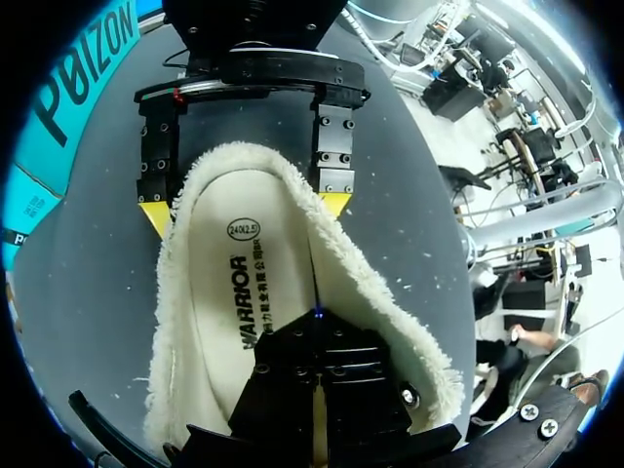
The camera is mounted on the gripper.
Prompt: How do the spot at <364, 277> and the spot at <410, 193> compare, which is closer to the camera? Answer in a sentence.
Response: Pretty sure it's the spot at <364, 277>.

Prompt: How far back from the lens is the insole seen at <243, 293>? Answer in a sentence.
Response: That's 10.0 cm.

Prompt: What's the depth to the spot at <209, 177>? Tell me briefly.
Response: 9.5 cm from the camera.

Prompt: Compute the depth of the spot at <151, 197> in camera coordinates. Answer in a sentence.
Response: The camera is 7.8 cm from the spot at <151, 197>.

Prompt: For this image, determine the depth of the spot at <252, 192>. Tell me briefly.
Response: Looks like 10.3 cm.

